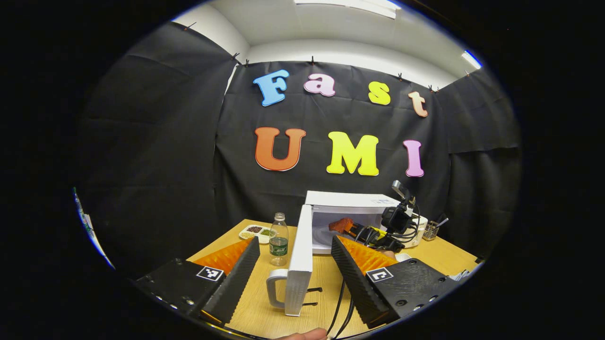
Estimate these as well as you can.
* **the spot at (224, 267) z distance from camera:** 7.7 centimetres
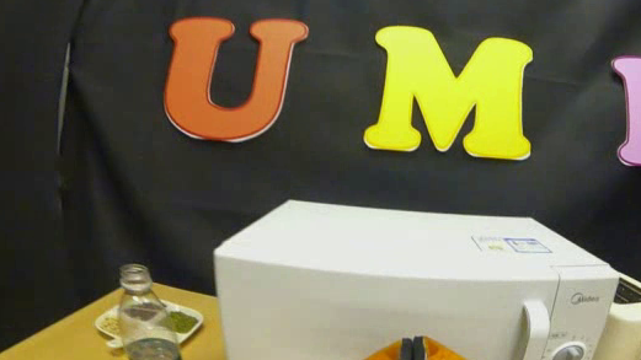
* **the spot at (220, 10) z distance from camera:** 72.5 centimetres
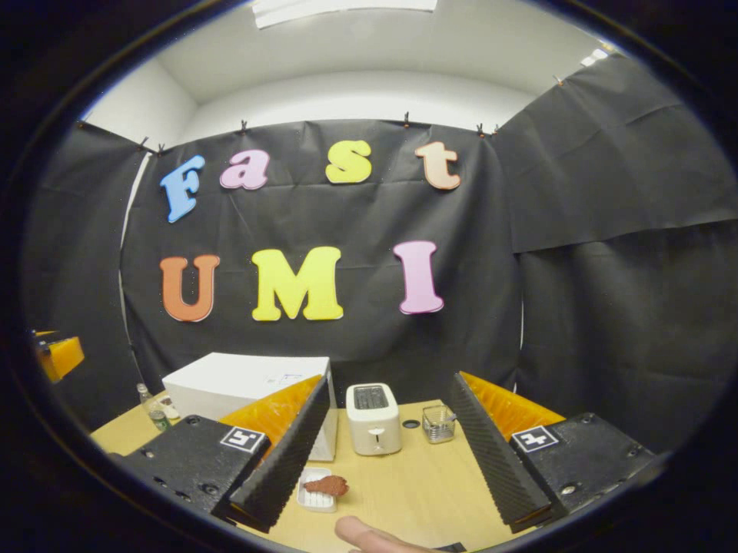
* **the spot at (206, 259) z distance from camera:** 88.4 centimetres
